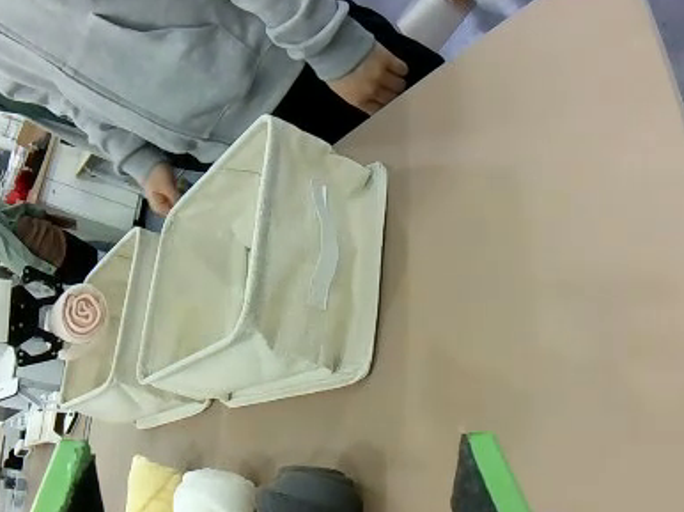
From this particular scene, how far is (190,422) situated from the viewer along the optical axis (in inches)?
32.30

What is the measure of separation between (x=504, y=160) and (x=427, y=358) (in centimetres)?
16.8

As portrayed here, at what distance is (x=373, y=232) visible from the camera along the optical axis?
598mm

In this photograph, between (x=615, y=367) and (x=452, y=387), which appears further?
(x=452, y=387)

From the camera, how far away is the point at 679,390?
0.321 m

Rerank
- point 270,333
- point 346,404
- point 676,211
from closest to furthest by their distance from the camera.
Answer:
point 676,211 → point 270,333 → point 346,404

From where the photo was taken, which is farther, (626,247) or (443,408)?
(443,408)

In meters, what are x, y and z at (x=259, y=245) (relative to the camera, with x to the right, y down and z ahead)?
(-0.065, -0.009, 0.506)

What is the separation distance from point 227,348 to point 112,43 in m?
0.368

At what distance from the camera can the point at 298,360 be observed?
519mm

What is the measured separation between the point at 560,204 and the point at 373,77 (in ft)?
1.015

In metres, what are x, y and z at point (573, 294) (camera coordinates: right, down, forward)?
(0.153, 0.024, 0.405)

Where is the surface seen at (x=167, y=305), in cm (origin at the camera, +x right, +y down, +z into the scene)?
(-20.5, 5.8, 73.6)

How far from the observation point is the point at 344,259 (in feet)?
1.890

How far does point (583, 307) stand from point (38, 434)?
263.8 cm

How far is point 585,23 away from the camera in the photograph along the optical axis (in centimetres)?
46.3

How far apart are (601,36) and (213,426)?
0.612 meters

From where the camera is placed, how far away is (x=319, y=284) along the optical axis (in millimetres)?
544

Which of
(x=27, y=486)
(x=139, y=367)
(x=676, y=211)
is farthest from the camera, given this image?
(x=27, y=486)

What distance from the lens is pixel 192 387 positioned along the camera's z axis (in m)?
0.645

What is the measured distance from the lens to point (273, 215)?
1.725 ft

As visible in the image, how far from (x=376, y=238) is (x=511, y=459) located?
0.256 m

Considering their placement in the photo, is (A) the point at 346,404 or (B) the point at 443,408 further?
(A) the point at 346,404
